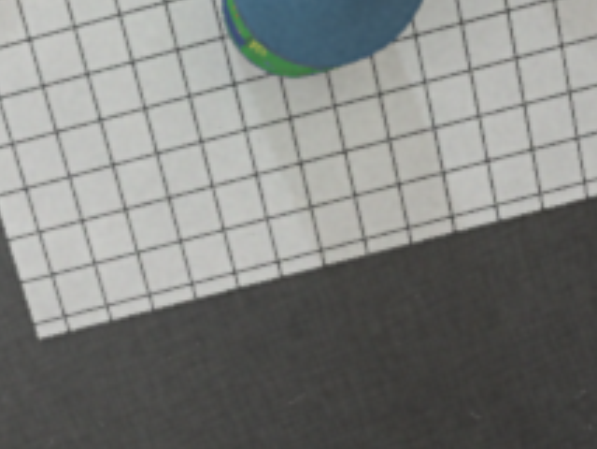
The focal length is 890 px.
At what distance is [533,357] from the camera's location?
0.446m

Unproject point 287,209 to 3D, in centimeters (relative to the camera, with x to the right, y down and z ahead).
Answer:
(-0.6, -0.7, 42.3)

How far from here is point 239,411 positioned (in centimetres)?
43.3

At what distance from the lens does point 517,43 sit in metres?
0.425

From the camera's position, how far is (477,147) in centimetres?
42.9

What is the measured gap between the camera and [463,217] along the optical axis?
17.03 inches

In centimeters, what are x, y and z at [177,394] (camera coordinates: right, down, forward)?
(-5.9, 8.3, 42.9)

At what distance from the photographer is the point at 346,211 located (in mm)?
426

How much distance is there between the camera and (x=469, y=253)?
436 mm

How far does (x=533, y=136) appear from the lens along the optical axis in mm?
431

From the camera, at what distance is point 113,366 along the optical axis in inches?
16.67
